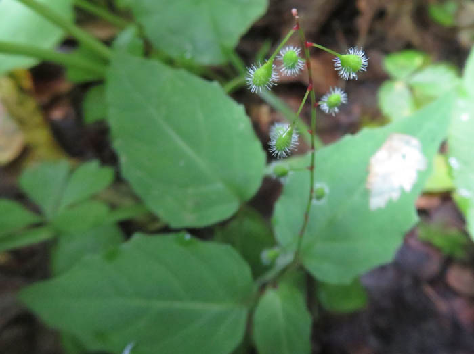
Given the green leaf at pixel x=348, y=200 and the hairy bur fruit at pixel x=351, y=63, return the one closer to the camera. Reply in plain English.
Out of the green leaf at pixel x=348, y=200 and the hairy bur fruit at pixel x=351, y=63, closest to the camera is the hairy bur fruit.
